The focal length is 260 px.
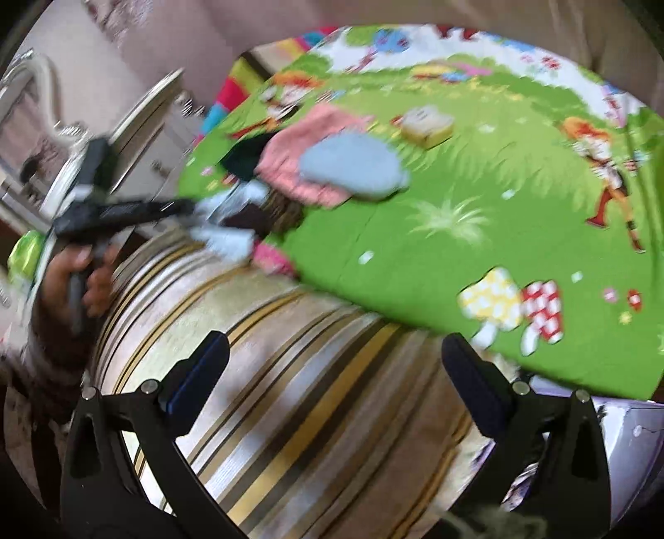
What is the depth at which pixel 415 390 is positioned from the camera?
0.466 ft

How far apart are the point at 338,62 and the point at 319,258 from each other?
54.9cm

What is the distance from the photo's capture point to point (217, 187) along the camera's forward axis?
38.0 cm

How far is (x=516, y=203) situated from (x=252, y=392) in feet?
0.994

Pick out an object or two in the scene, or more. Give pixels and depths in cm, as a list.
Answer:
- striped cushion [291,373]: 15.4 cm

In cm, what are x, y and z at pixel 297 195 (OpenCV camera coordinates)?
(-4.5, -7.4, 29.4)

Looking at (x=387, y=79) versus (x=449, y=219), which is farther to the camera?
(x=387, y=79)

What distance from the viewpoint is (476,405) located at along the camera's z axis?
7.0cm

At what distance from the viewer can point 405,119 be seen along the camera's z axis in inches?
11.42

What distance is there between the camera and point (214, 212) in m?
0.297

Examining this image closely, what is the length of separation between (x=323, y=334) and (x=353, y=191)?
159mm

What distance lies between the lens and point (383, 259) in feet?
0.810

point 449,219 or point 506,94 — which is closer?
point 449,219

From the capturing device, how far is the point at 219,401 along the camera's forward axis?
14.1 cm

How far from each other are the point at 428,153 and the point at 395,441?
30.6cm

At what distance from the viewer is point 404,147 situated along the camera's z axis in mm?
305

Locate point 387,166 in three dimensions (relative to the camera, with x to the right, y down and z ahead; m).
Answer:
(0.055, -0.097, 0.255)

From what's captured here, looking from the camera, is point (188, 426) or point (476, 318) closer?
point (188, 426)
